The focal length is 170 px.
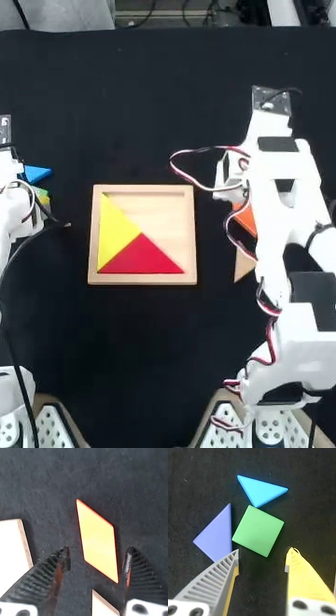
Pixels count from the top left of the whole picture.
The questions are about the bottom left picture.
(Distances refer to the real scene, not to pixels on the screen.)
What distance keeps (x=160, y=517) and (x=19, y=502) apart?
4.35 inches

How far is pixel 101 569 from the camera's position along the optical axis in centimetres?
14.1

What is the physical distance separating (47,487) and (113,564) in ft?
0.261

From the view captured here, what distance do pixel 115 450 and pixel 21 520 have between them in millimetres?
90

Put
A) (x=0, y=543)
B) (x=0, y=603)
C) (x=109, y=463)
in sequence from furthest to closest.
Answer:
(x=0, y=543) > (x=109, y=463) > (x=0, y=603)

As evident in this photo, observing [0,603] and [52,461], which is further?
[52,461]

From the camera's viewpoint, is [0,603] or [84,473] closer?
[0,603]

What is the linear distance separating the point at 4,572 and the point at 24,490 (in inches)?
2.94

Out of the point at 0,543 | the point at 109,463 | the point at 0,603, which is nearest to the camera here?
the point at 0,603

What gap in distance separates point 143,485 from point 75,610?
0.124 meters

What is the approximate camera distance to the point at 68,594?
0.159m

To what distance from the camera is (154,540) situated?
139 mm

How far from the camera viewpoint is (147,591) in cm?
8.7

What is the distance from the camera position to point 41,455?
4.96 inches

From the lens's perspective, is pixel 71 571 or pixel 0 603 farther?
pixel 71 571

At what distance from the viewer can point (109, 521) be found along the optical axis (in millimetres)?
137

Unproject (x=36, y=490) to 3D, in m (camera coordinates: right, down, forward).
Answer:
(-0.037, -0.032, 0.134)

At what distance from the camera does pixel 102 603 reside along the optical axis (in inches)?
5.88

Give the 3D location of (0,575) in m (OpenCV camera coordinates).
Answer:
(-0.074, 0.039, 0.155)

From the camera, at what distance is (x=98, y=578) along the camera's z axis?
0.152 m

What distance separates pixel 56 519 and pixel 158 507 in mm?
79

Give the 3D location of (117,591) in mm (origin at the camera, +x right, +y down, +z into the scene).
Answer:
(29, 53, 155)

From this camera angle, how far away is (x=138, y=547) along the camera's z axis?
141 mm
